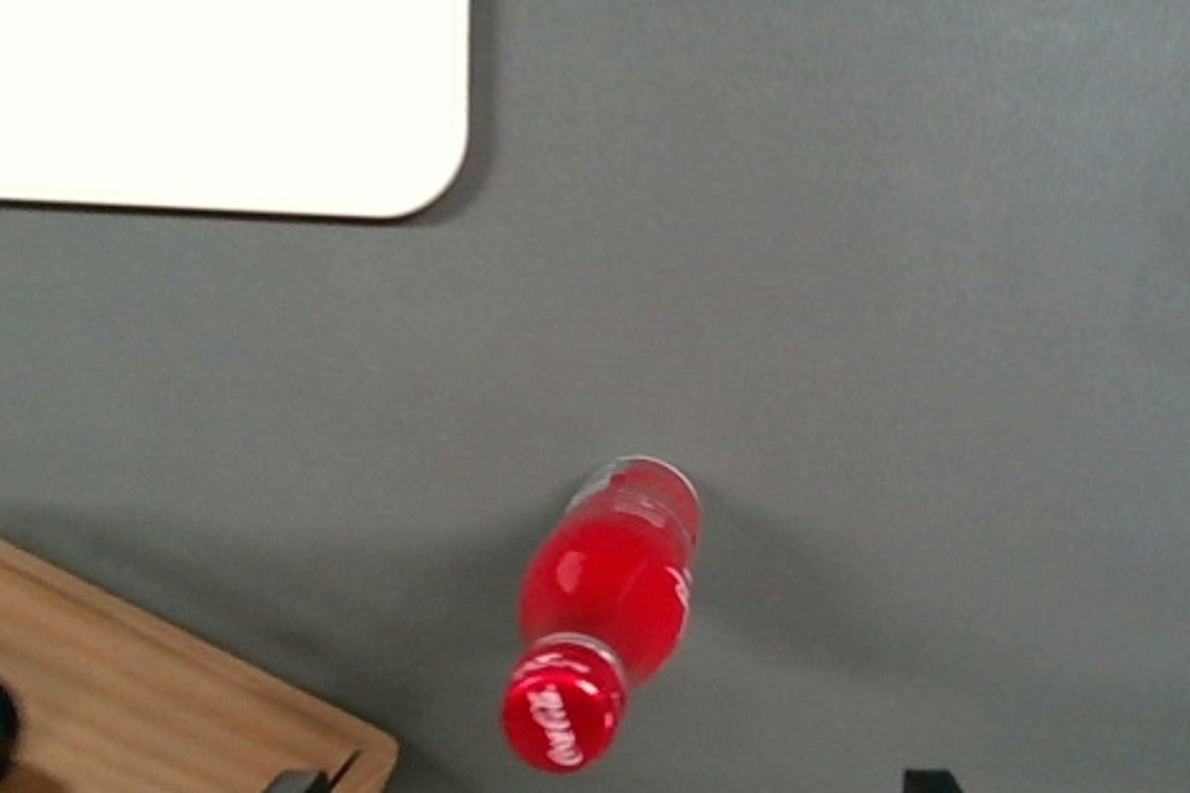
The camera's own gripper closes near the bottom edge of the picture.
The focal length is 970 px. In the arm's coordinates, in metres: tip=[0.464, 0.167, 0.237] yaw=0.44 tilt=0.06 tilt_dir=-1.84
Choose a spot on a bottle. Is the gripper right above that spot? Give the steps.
Bottle: pixel (601, 613)
Spot straight below the gripper: (658, 541)
Offset right in the image ≈ -0.015 m
Offset up in the image ≈ -0.011 m
Image right, in the arm's axes = (cos(yaw), sin(yaw)) = (cos(0.44), sin(0.44)) = (0.905, 0.426)
Image up, in the arm's axes = (-sin(yaw), cos(yaw)) = (-0.426, 0.905)
Move = offset right × image right + offset up × image up = -0.015 × (0.905, 0.426) + (-0.011) × (-0.426, 0.905) = (-0.009, -0.016) m
Goal = tip + move = (0.464, 0.167) + (-0.009, -0.016) = (0.455, 0.151) m
Distance to move = √((-0.009)² + (-0.016)²) = 0.018 m
Lined up (within 0.02 m)? 0.018 < 0.02, so yes
